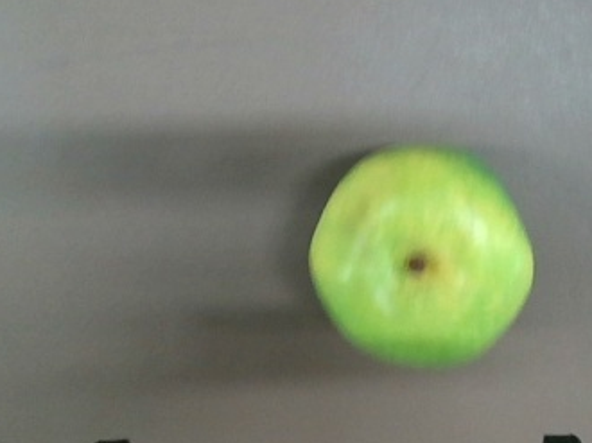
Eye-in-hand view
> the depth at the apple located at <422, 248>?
9 inches
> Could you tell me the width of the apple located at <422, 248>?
3 inches
